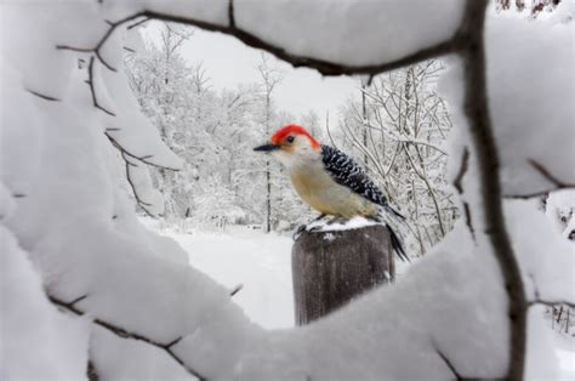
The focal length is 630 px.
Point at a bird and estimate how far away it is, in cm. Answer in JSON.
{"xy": [331, 181], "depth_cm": 69.6}
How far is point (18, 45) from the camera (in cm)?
30.7
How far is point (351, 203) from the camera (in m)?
0.70
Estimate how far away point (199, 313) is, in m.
0.31
